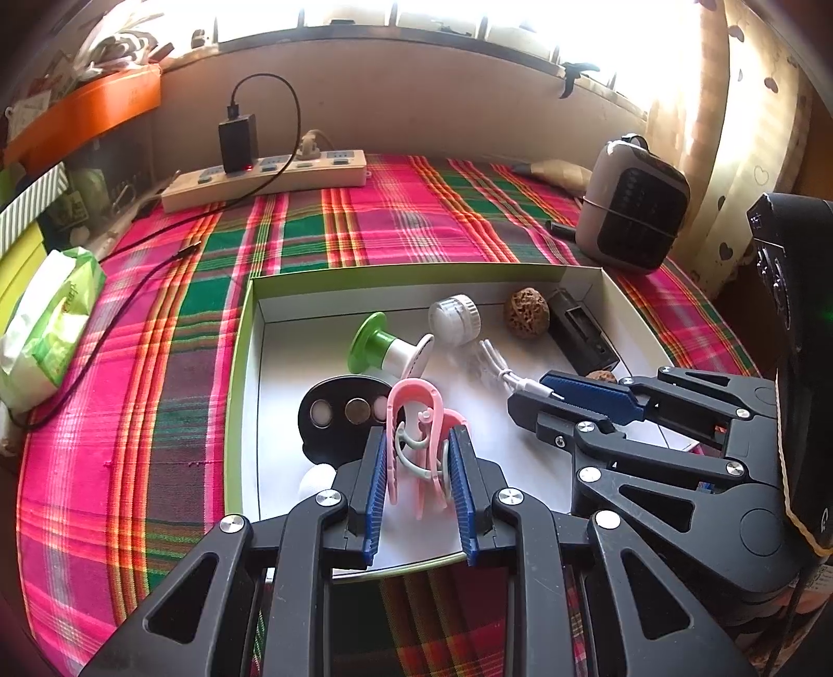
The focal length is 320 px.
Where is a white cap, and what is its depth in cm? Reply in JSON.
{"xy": [452, 318], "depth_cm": 16.9}
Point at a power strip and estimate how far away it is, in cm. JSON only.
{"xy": [337, 167], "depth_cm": 30.0}
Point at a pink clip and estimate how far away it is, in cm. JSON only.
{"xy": [420, 391], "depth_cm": 12.4}
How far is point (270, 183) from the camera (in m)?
0.29
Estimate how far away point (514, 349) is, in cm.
19.1
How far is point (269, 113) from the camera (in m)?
0.34
